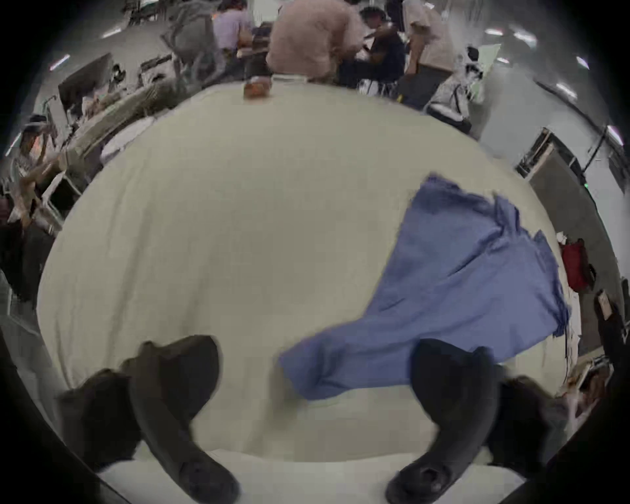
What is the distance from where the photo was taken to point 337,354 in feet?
0.47

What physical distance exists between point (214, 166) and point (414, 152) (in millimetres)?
403

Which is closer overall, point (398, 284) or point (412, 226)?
point (398, 284)

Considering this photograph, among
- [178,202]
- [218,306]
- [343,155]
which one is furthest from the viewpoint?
[343,155]

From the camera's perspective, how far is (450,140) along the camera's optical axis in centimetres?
43.7

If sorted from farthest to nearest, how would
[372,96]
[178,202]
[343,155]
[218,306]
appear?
1. [372,96]
2. [343,155]
3. [178,202]
4. [218,306]

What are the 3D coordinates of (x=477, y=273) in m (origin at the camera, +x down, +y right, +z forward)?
(0.030, 0.240, 0.207)

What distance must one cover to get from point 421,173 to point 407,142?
118mm

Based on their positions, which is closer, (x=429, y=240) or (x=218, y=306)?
(x=218, y=306)

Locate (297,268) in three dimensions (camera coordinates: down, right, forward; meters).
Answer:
(0.016, -0.018, 0.193)

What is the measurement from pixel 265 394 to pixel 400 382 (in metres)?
0.13

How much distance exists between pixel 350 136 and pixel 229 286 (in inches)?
13.96

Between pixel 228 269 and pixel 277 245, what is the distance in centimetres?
5.9

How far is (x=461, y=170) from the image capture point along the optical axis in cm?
34.7

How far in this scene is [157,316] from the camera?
0.15 meters

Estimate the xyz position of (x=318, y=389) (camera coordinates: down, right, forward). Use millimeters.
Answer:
(119, 3, 135)

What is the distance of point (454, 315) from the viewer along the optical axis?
178mm

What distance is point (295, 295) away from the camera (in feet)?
0.59

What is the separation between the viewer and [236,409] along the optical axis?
12.2 centimetres

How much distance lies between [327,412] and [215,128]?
0.53 m

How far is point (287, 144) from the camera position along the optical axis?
29.7 centimetres

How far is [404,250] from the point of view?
0.21 m

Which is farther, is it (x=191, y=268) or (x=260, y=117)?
(x=260, y=117)
